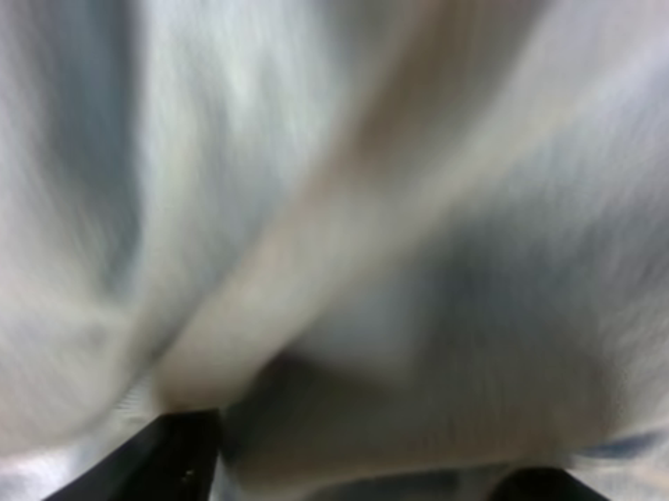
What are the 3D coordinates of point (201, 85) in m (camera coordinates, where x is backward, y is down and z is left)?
(-0.075, -0.028, 0.022)

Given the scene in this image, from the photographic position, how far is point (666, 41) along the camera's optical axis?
5.9cm

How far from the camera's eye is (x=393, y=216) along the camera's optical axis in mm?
78

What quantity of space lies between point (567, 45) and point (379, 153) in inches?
1.17

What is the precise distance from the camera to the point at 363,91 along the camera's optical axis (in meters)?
0.070

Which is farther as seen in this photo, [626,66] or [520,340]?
[520,340]

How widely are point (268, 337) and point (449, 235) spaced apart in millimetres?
40

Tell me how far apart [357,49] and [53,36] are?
1.92 inches

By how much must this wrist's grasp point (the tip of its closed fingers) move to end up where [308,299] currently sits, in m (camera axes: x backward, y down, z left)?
(0.010, -0.025, 0.003)

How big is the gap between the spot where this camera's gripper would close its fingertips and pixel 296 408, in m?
0.006

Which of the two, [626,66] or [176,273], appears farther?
[176,273]

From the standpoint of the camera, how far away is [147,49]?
72mm

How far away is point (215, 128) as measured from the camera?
0.248ft

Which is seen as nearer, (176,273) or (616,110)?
(616,110)

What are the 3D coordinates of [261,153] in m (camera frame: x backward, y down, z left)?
(-0.077, -0.017, 0.013)

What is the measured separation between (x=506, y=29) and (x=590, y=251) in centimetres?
3.9

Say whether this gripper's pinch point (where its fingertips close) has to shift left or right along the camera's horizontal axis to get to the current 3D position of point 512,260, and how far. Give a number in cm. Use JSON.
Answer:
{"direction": "right", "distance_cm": 3.3}

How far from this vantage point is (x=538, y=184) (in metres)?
0.073

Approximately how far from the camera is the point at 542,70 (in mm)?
63

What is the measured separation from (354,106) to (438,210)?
23 mm

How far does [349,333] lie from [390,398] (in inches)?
0.64

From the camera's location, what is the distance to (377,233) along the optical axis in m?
0.079

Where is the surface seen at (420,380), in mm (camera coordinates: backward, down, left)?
(-89, 25, -17)

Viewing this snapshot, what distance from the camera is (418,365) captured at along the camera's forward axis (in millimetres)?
88
